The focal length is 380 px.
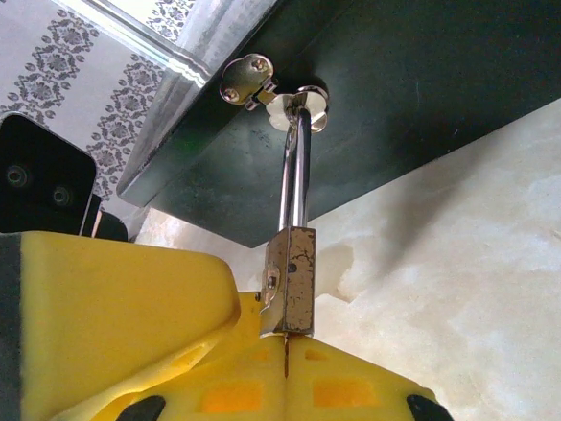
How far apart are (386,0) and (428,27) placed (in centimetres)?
1.5

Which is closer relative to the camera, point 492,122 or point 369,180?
point 492,122

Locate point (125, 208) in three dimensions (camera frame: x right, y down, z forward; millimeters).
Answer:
(-283, -3, 685)

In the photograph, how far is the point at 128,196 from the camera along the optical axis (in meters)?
0.189

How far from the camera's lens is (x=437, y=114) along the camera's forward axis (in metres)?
0.129

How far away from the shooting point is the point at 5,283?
0.065 m

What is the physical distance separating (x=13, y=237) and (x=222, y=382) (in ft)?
0.153

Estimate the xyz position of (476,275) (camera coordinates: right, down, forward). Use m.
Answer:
(0.060, 0.020, 0.115)

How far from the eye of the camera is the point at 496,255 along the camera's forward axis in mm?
113

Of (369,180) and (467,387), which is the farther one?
(369,180)

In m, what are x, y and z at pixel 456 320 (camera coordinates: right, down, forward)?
(0.054, 0.034, 0.115)

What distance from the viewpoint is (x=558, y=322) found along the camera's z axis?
93 millimetres

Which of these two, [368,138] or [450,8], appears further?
[368,138]

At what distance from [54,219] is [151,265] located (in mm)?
92

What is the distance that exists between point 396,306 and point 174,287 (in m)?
0.090

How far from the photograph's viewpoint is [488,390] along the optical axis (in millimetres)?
100

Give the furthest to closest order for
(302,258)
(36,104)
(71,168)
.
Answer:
1. (36,104)
2. (71,168)
3. (302,258)

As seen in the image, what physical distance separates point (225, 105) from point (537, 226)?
0.104 meters

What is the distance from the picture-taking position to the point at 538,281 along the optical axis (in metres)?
0.101

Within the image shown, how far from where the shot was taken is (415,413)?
59 mm

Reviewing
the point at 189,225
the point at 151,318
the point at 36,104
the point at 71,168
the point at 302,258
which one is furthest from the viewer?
the point at 36,104

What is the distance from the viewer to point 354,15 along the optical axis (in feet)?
0.336

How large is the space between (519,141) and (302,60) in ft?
0.246
